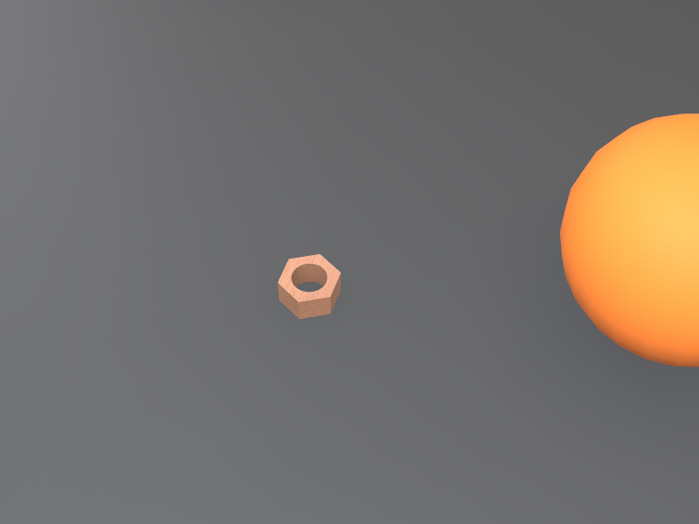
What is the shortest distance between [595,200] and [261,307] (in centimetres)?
12.1

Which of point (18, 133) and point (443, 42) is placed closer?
point (18, 133)

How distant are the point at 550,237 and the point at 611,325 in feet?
0.226

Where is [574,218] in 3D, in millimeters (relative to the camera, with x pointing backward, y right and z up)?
(-343, 71, 14)

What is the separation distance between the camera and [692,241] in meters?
0.313

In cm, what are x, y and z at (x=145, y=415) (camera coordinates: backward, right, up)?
(-35.4, -6.6, -5.0)

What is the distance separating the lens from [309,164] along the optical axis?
0.425 metres

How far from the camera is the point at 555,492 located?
13.29 inches

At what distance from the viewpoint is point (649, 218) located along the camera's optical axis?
0.319 m

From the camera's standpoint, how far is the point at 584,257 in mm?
337

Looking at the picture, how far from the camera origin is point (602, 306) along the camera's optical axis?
0.337 metres

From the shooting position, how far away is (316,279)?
387 mm

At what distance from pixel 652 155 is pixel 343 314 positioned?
0.118 meters

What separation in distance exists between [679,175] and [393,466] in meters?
0.124

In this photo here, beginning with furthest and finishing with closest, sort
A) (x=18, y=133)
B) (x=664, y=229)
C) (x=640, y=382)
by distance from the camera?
(x=18, y=133) > (x=640, y=382) > (x=664, y=229)

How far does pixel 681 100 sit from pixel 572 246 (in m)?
0.139

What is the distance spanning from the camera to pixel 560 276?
391 millimetres

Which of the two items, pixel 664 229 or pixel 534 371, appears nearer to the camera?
pixel 664 229

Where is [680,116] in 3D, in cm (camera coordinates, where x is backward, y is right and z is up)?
(-34.3, 10.4, 4.6)

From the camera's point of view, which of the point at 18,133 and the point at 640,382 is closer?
the point at 640,382

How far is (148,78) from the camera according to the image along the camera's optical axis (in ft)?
1.495

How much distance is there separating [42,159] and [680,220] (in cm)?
24.4

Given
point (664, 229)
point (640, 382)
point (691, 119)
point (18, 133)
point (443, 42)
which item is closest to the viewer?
point (664, 229)
